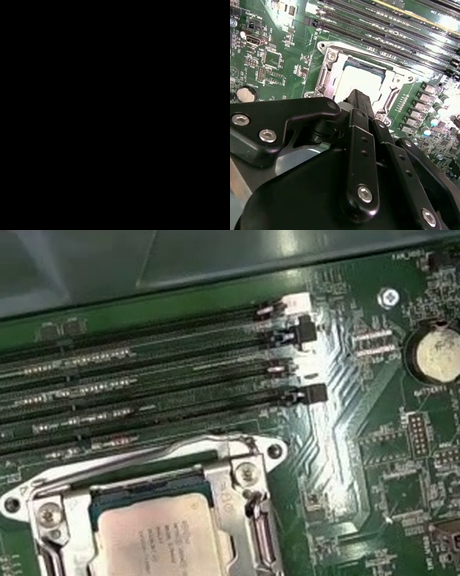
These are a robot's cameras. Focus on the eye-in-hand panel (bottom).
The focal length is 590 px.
- Say the depth of the round silver battery near (435, 352).
a) 9 inches
b) 4 inches
c) 19 inches
- a
- What depth does the camera see the green motherboard near (395, 464) at?
a) 6 inches
b) 5 inches
c) 3 inches
d) 9 inches
- d
- Tell me the distance from the camera to the socket near (57, 569).
a) 4 inches
b) 8 inches
- b
- depth check: pixel (458, 427) vs pixel (98, 563), which is farther
a) pixel (98, 563)
b) pixel (458, 427)
- b
- depth from camera for the cpu near (152, 560)
a) 8 inches
b) 2 inches
c) 1 inch
d) 4 inches
- a
